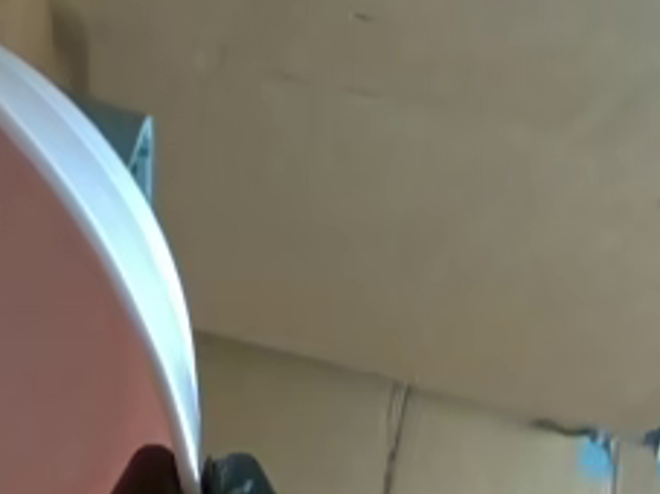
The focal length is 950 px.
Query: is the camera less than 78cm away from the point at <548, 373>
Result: No
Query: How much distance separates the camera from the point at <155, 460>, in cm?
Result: 8.8cm
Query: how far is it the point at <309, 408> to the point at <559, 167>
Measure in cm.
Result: 65.3cm
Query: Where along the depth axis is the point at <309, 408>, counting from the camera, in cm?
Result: 135.3cm
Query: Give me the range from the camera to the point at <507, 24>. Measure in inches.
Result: 26.0in
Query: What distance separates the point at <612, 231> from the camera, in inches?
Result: 35.0in
